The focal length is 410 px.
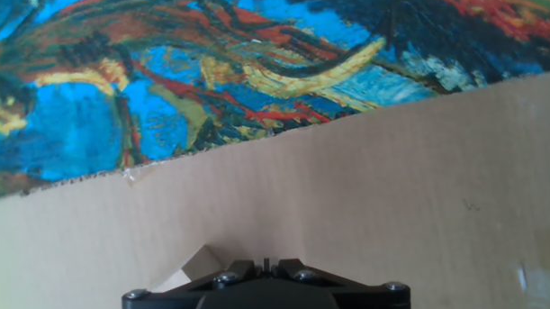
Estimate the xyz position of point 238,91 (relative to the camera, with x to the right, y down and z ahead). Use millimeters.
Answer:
(-28, -48, 307)

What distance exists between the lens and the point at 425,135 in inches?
11.69

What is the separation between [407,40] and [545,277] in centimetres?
19.9

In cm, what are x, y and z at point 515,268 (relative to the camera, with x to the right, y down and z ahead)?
(17.3, 8.2, 29.5)

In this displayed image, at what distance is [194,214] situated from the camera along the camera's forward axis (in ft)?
1.007

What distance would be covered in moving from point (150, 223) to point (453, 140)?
23.2 centimetres

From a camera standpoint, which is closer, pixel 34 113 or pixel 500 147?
pixel 500 147

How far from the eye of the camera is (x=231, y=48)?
30.6 cm

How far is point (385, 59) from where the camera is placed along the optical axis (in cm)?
29.9

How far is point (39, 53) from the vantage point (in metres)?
0.313

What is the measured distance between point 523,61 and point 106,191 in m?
0.322

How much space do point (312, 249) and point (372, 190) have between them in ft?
0.202

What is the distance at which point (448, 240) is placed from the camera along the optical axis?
0.297 metres

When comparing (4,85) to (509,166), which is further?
(4,85)

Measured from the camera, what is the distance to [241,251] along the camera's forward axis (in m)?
0.305

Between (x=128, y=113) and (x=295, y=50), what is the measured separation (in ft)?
0.446

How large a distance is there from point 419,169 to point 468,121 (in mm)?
49

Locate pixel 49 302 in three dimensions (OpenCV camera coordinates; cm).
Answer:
(-17.3, 11.4, 31.4)

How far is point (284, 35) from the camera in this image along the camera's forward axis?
304mm

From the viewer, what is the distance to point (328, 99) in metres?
0.304
